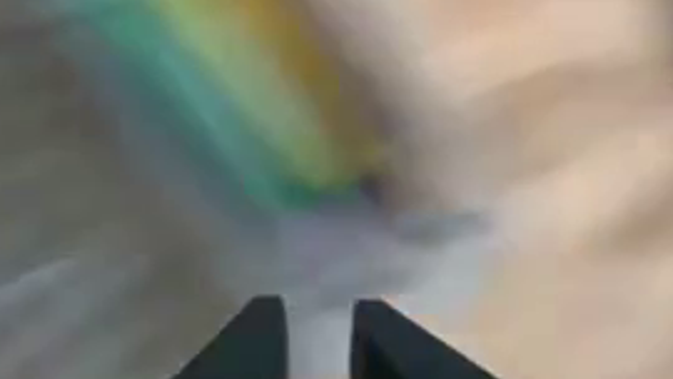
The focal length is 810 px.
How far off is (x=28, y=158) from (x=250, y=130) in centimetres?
10.5

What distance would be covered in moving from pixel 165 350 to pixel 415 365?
215mm

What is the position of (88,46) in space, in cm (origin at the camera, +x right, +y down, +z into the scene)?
(-9.7, -5.6, 30.6)

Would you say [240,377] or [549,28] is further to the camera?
[549,28]

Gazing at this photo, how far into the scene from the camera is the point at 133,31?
0.325 m

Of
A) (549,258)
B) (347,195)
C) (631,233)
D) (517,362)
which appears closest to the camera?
(347,195)

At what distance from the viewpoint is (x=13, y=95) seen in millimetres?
278

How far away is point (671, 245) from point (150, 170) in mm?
397

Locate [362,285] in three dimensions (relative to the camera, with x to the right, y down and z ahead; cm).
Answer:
(1.0, 4.3, 36.3)

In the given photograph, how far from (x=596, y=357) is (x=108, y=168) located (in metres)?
0.303

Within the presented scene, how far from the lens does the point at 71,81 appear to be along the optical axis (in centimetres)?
29.6

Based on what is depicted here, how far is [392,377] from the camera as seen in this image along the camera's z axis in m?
0.085

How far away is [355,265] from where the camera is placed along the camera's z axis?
0.363 metres

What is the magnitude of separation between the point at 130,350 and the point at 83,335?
0.060 feet

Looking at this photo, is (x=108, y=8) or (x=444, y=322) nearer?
(x=108, y=8)

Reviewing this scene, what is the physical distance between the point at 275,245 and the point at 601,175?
11.21 inches

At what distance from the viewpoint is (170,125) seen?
1.052ft

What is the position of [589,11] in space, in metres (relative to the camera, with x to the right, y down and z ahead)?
(0.182, -0.130, 0.613)

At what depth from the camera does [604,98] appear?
58.0cm

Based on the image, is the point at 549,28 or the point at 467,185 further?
the point at 549,28

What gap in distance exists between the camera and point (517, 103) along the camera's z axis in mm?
503

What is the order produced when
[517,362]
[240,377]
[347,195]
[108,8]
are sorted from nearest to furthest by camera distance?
[240,377] < [108,8] < [347,195] < [517,362]

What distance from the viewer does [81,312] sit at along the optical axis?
267 mm
